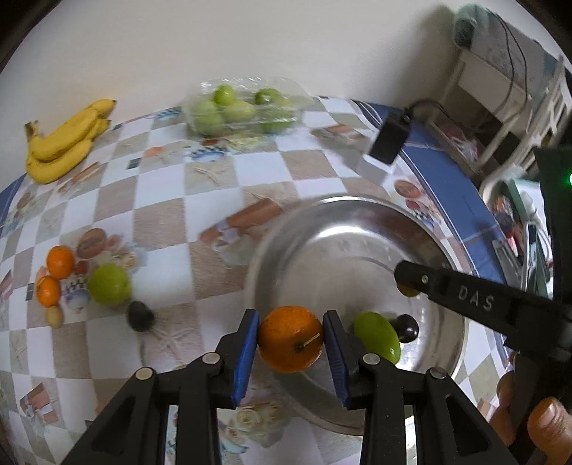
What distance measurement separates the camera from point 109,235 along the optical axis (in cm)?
20.8

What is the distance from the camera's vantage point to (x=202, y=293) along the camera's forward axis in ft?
0.636

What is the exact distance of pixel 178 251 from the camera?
21.2 cm

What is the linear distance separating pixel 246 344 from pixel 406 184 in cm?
33.7

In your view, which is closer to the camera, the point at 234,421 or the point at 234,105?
the point at 234,421

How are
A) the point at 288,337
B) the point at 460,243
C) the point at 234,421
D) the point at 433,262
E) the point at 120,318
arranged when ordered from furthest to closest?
the point at 460,243 > the point at 433,262 > the point at 120,318 > the point at 234,421 > the point at 288,337

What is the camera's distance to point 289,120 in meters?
0.313

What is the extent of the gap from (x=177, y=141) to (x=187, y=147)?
31mm

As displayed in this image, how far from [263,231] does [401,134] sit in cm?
21.0

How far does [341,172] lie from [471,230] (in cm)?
25.2

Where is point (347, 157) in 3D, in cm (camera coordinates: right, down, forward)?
(9.4, -11.6, 32.9)

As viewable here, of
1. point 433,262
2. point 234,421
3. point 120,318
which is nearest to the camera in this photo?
point 234,421

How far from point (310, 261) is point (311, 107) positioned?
0.333 meters

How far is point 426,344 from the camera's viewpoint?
0.189 m

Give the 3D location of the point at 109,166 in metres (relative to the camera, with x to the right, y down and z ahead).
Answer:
(-0.271, -0.110, 0.264)

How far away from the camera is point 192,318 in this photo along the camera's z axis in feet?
0.591

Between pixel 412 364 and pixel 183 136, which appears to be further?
pixel 183 136

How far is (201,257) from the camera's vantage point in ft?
0.696

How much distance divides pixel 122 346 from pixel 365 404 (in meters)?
0.210

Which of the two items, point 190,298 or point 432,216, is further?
point 432,216

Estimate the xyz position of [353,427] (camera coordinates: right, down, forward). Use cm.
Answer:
(5.1, 14.4, 11.8)

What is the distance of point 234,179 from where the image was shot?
0.886 feet

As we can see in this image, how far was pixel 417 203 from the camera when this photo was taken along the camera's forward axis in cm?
30.1
